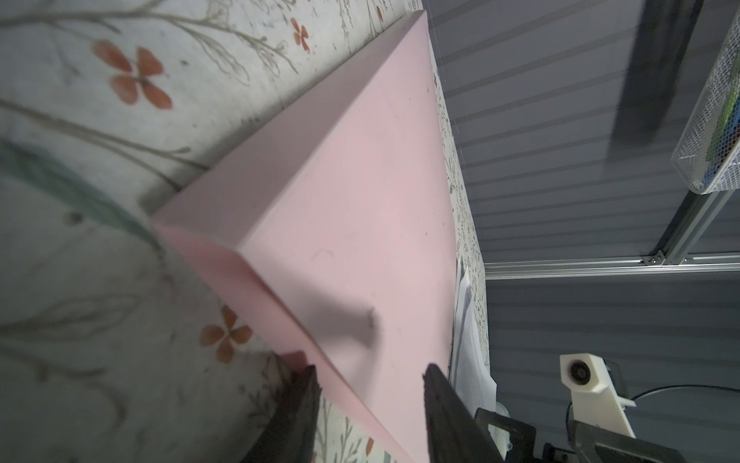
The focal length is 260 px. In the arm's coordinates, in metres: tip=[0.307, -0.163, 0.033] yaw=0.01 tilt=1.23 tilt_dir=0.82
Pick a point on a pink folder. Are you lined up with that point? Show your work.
Pink folder: at (312, 228)
Spot straight below the gripper: (362, 381)
Error right in the image ≈ -0.038 m
Error up in the image ≈ 0.044 m
Image right, in the arm's axes = (cos(yaw), sin(yaw)) = (cos(0.01), sin(0.01)) = (1.000, 0.010)
Image up, in the arm's axes = (-sin(yaw), cos(yaw)) = (-0.010, 1.000)
Move = error right · image right + error up · image up = -0.038 · (1.000, 0.010) + 0.044 · (-0.010, 1.000) = (-0.038, 0.044) m
Target = tip + move = (0.307, -0.163) + (-0.038, 0.044) = (0.269, -0.119) m
Length of the move = √((-0.038)² + 0.044²) = 0.058 m
Lined up (within 0.02 m)? 0.058 ≥ 0.02, so no
